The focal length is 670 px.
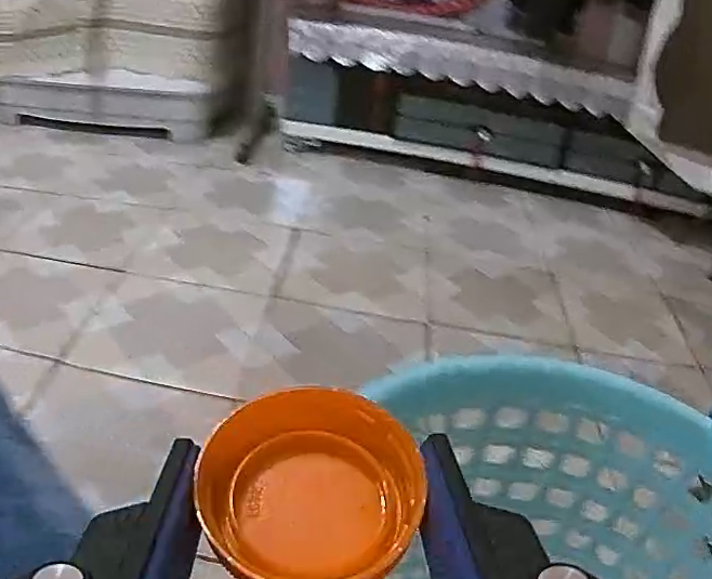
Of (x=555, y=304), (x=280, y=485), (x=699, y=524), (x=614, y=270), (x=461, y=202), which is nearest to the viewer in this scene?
(x=280, y=485)

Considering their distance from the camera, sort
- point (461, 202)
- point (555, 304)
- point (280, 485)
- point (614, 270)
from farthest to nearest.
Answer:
point (461, 202) → point (614, 270) → point (555, 304) → point (280, 485)

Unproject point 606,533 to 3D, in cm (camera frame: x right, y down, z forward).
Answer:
(14.7, 14.0, 35.1)

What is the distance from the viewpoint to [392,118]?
1940mm

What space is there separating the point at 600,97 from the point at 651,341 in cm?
82.1

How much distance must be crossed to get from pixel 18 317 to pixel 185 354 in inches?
12.90

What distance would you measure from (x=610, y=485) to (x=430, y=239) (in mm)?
1294

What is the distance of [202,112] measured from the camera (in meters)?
1.91

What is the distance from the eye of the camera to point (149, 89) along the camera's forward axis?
6.023 ft

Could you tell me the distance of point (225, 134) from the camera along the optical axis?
2.04 metres

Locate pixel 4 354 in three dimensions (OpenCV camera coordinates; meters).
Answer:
(-0.587, 0.109, 1.010)

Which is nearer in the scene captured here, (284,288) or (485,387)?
(485,387)

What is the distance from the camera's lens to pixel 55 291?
1184 millimetres

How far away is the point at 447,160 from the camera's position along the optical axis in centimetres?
195.7

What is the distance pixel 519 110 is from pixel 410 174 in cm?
38.4

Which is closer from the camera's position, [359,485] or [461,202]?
[359,485]

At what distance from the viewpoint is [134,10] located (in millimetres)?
1720

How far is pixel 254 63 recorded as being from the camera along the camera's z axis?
206.2 cm

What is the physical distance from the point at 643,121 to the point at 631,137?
30.6 cm

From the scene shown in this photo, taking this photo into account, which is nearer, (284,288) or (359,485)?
(359,485)

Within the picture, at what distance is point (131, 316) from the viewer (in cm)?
115.8

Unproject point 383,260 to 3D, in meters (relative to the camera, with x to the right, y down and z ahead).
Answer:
(0.061, -0.065, 1.483)

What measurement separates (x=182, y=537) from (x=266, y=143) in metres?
2.01
